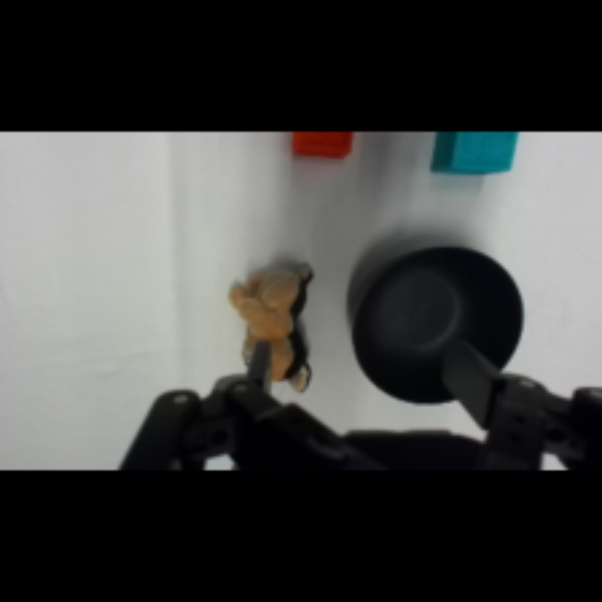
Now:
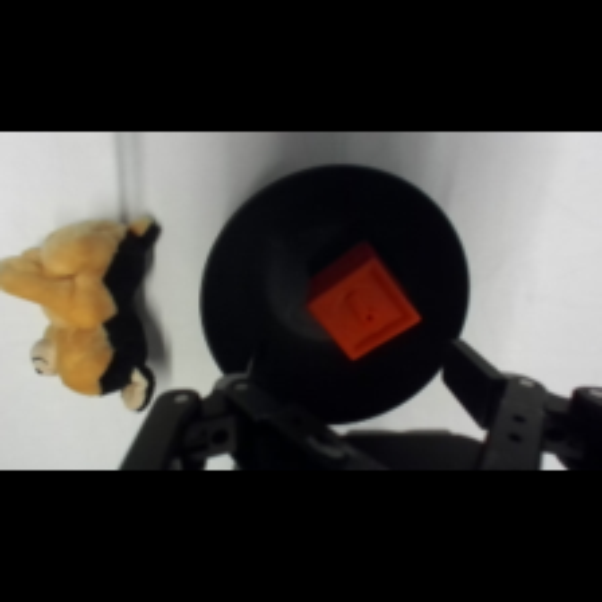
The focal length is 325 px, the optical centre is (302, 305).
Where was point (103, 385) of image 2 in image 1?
[286, 375]
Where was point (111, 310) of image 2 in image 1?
[291, 328]
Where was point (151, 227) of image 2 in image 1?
[309, 274]
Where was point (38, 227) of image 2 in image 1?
[236, 272]
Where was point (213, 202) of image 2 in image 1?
[348, 257]
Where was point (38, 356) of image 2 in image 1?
[250, 355]
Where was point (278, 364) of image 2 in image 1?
[385, 363]
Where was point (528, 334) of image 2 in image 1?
[560, 346]
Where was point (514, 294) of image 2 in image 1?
[551, 318]
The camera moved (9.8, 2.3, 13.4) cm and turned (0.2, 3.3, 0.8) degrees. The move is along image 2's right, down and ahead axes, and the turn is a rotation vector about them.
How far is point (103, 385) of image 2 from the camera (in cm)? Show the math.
Same point in image 1: (286, 375)
Lens distortion: small
Corrected for the turn = (286, 375) rotated by (-0.2, -3.3, -0.8) degrees = (268, 377)
Disparity in x = 268 - 103 = 165 px
Pixels from centre = 268 - 302 = -34 px
Depth = (focal length · move right - pixels from centre · move ahead) / disparity = (325 · 9.8 - (-34) · 13.4) / 165 = (3185 - (-455.6)) / 165 = 3640.6 / 165 = 22.1 cm
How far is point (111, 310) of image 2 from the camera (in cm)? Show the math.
Same point in image 1: (291, 328)
Lens distortion: small
Corrected for the turn = (291, 328) rotated by (-0.2, -3.3, -0.8) degrees = (273, 330)
Disparity in x = 273 - 111 = 162 px
Pixels from centre = 273 - 302 = -29 px
Depth = (focal length · move right - pixels from centre · move ahead) / disparity = (325 · 9.8 - (-29) · 13.4) / 162 = (3185 - (-388.6)) / 162 = 3573.6 / 162 = 22.1 cm
